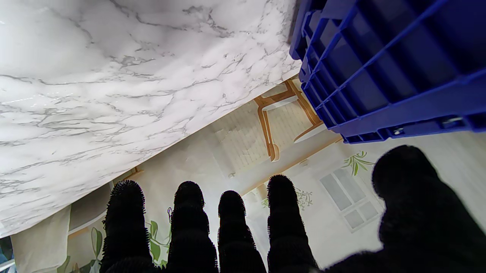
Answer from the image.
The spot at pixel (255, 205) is 224 millimetres above the table.
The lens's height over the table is 111 millimetres.
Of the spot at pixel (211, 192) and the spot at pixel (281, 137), the spot at pixel (281, 137) is lower.
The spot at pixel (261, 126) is 42 millimetres above the table.
